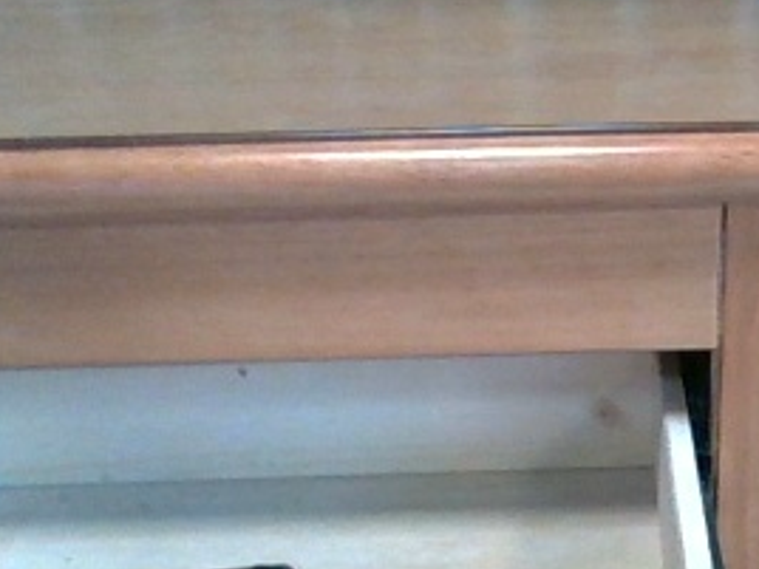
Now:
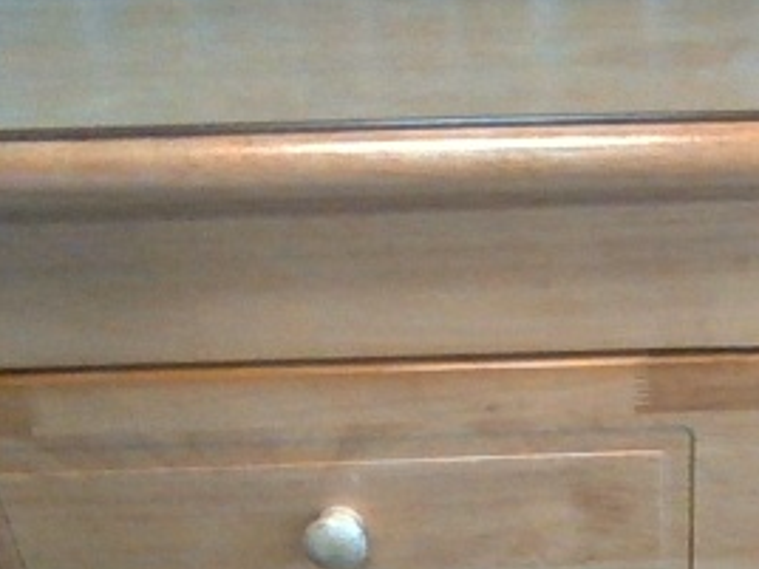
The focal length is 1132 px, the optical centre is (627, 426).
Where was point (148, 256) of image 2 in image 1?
[87, 260]
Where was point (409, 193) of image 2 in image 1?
[334, 202]
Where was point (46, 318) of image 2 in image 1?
out of view
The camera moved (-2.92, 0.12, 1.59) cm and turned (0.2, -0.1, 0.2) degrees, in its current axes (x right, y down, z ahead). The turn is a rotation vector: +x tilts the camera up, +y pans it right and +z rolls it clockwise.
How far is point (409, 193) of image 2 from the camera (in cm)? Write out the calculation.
Same point in image 1: (334, 202)
Lens distortion: small
With the camera's turn undone = (334, 202) rotated by (-0.2, 0.1, -0.2) degrees = (336, 207)
Disparity in x = 336 - 409 = -73 px
Pixels from centre = 336 - 627 = -291 px
Depth = (focal length * move right - pixels from centre * move ahead) / disparity = (1132 * (-2.92) - (-291) * 1.59) / (-73) = (-3305.44 - (-462.69)) / (-73) = -2842.75 / (-73) = 38.9 cm
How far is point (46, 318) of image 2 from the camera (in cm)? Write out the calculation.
Same point in image 1: out of view, so can't triangulate
Depth by eye ~ 41.7 cm
